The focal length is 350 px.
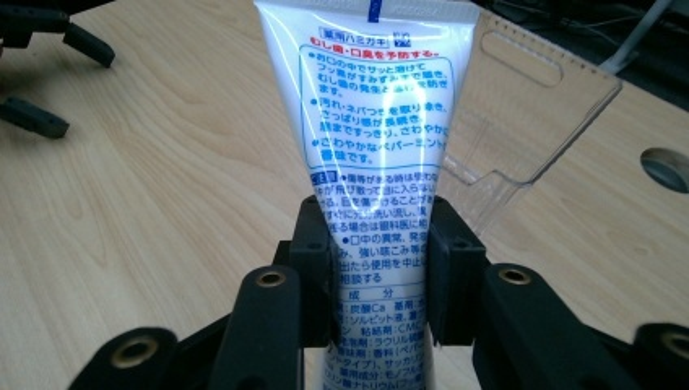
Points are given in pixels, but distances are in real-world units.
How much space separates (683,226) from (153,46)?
20.04 inches

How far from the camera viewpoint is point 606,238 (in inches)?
10.38

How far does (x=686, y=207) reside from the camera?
281mm

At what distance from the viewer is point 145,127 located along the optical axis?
12.21 inches

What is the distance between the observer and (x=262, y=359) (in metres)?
0.050

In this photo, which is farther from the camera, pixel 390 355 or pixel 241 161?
pixel 241 161

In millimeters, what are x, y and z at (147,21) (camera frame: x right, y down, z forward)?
(-223, -195, 396)

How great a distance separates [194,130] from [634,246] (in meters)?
0.363

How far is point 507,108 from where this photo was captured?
24.9 cm

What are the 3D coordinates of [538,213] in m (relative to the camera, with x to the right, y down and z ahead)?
(0.151, 0.015, 0.273)

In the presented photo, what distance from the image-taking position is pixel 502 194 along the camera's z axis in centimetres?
17.3

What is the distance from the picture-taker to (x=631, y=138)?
1.050 feet

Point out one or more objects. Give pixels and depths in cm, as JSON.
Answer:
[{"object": "white toothpaste tube", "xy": [377, 122], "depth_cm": 8.2}]

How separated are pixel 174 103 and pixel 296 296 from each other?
321mm

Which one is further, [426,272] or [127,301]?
[127,301]

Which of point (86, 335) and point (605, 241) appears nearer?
point (86, 335)

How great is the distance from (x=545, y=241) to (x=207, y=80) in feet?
1.084

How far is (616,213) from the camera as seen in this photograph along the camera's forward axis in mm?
276
